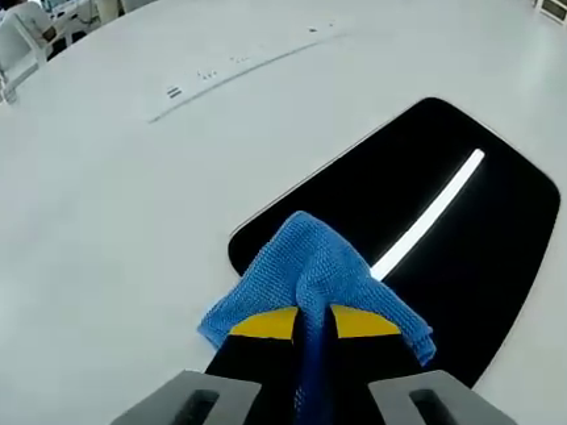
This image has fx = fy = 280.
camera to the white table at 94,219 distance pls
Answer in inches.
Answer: 7.5
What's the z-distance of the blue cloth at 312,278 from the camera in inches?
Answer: 4.8
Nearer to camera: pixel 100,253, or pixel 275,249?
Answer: pixel 275,249
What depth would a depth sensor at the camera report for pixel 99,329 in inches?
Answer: 5.8
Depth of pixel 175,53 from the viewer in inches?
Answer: 12.5
